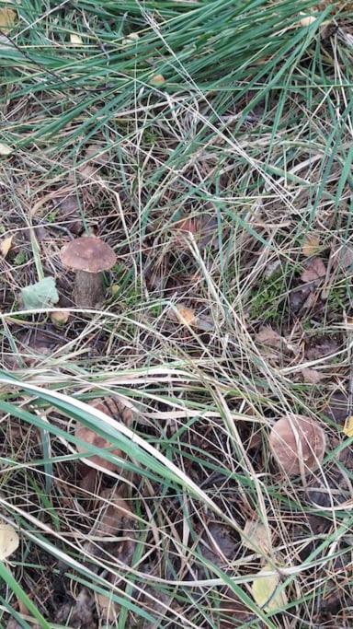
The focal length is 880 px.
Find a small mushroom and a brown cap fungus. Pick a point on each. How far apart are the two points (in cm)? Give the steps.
Small mushroom: pixel (88, 268), depth ≈ 89.6 cm
Brown cap fungus: pixel (298, 444), depth ≈ 83.8 cm
Offset in the image plane ≈ 26.8 cm
Depth offset = 89.6 - 83.8 = 5.8 cm
Total distance = √(offset in the image plane² + depth offset²) = √(26.8² + 5.8²) = 27.4 cm
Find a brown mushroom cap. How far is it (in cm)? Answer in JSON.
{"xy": [99, 440], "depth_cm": 83.7}
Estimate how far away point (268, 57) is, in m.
1.037
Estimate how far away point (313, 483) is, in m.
0.862
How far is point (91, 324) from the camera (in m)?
0.934
